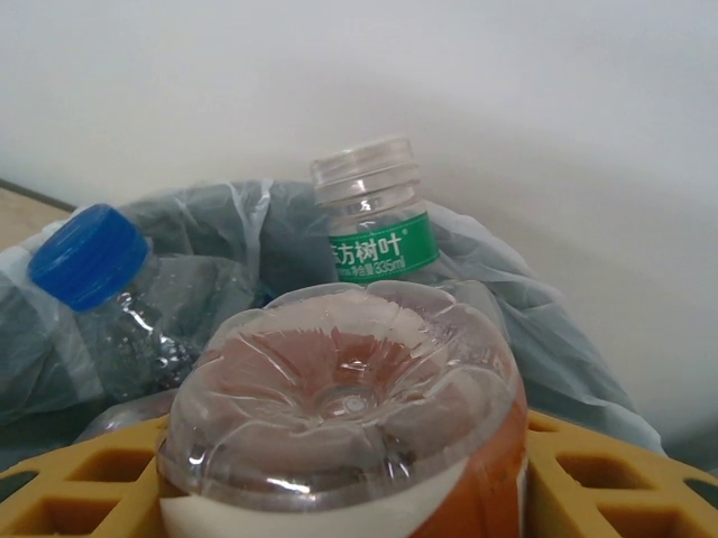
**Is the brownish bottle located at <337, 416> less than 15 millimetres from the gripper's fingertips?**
no

